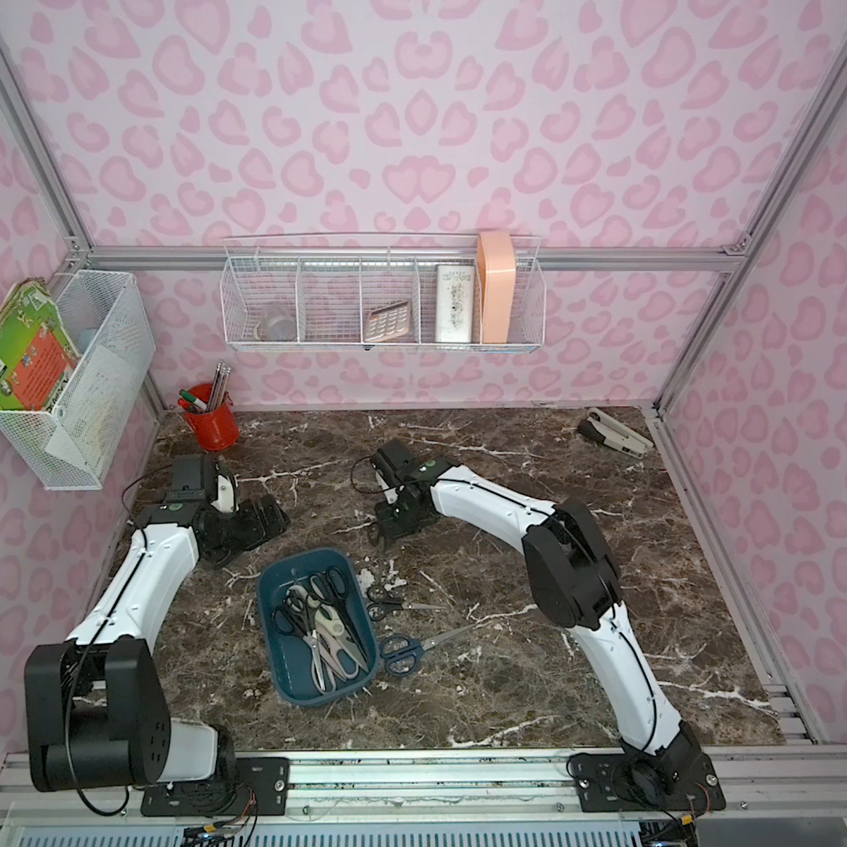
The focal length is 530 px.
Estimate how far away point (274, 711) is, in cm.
82.1
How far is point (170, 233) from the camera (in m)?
0.953
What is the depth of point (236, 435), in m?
1.190
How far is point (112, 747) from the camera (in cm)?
43.0
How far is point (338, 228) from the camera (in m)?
0.956
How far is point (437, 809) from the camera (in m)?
0.738
